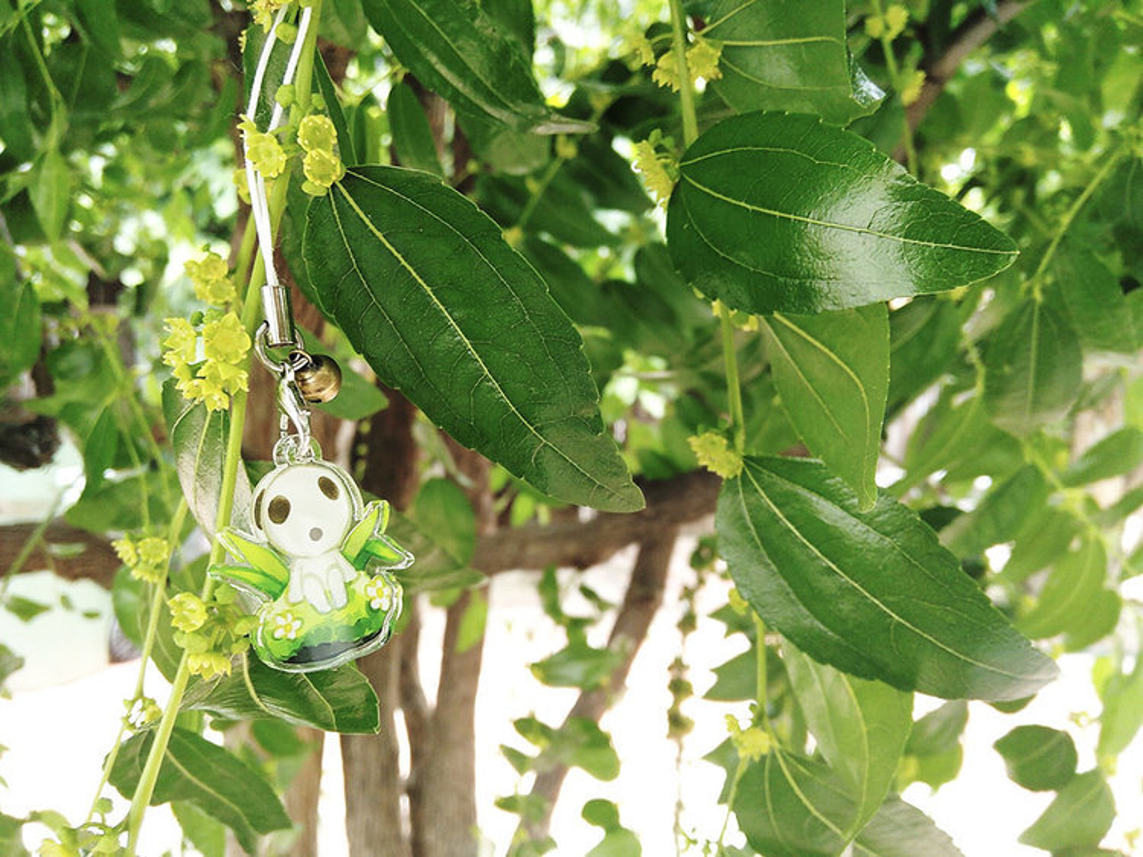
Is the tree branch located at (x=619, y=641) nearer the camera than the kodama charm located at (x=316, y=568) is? no
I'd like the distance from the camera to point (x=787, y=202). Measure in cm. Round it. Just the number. 29
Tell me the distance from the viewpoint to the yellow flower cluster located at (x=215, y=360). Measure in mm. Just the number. 293
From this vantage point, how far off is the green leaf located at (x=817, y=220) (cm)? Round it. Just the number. 29
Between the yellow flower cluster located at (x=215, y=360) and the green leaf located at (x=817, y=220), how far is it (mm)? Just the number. 112
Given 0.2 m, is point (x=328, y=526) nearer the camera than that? no
